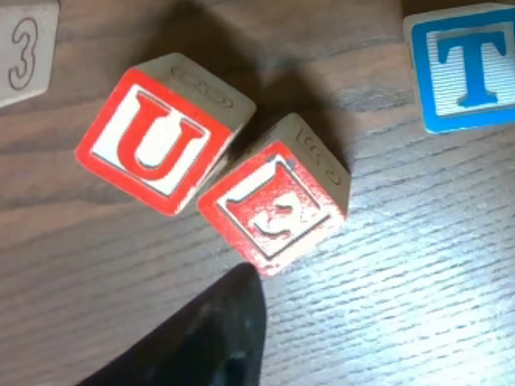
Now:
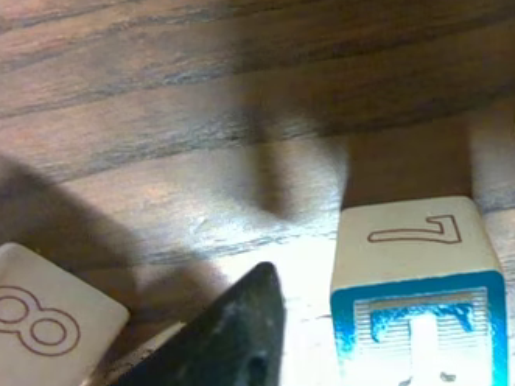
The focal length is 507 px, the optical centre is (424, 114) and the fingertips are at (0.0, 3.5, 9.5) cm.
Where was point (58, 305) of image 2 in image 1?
[215, 87]
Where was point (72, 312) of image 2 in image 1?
[224, 93]
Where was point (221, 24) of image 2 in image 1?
out of view
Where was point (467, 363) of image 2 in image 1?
[503, 81]
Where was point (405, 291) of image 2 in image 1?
[459, 25]
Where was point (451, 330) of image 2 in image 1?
[491, 53]
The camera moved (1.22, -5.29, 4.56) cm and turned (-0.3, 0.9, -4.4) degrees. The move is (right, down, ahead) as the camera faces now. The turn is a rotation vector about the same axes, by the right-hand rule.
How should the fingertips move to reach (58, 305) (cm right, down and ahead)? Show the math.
Match in image 1: (215, 87)
Lens distortion: small
Corrected for the turn = (215, 87) rotated by (0.3, -0.9, 4.4) degrees = (208, 68)
Parallax in y = 68 - 305 = -237 px
Pixels from centre = 68 - 114 = -46 px
Depth = (focal length · move down - pixels from centre · move ahead) / parallax = (507 · (-5.29) - (-46) · 4.56) / (-237) = (-2682.03 - (-209.76)) / (-237) = -2472.27 / (-237) = 10.4 cm
Right of the camera = (x - centre x) · depth / focal length = (58 - 424) · 10.4 / 507 = -7.5 cm
Down from the camera = (y - centre y) · depth / focal length = (305 - 114) · 10.4 / 507 = 3.9 cm
From the fingertips = (right, down, depth) - fingertips = (-7.5, 3.9, 10.4) - (0.0, 3.5, 9.5) = (-7.5, 0.4, 0.9) cm
Between the fingers? no
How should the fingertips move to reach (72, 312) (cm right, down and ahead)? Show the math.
Match in image 1: (224, 93)
Lens distortion: small
Corrected for the turn = (224, 93) rotated by (0.3, -0.9, 4.4) degrees = (217, 75)
Parallax in y = 75 - 312 = -237 px
Pixels from centre = 75 - 114 = -39 px
Depth = (focal length · move down - pixels from centre · move ahead) / parallax = (507 · (-5.29) - (-39) · 4.56) / (-237) = (-2682.03 - (-177.84)) / (-237) = -2504.19 / (-237) = 10.6 cm
Right of the camera = (x - centre x) · depth / focal length = (72 - 424) · 10.6 / 507 = -7.4 cm
Down from the camera = (y - centre y) · depth / focal length = (312 - 114) · 10.6 / 507 = 4.1 cm
From the fingertips = (right, down, depth) - fingertips = (-7.4, 4.1, 10.6) - (0.0, 3.5, 9.5) = (-7.4, 0.6, 1.1) cm
Between the fingers? no
